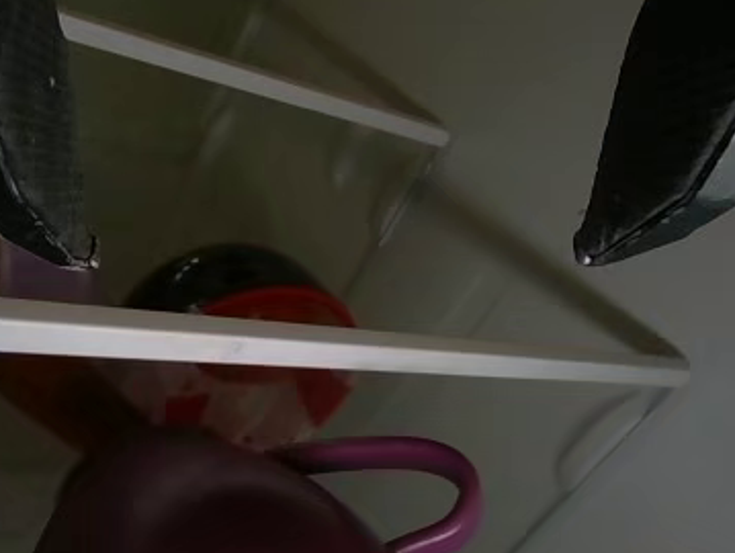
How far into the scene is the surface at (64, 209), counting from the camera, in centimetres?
9.4cm
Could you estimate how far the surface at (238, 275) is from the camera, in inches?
13.3in
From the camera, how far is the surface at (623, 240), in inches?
4.0in
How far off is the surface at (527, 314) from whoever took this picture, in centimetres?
36.7cm
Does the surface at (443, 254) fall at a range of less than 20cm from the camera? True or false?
False
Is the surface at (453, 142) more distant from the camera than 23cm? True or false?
True
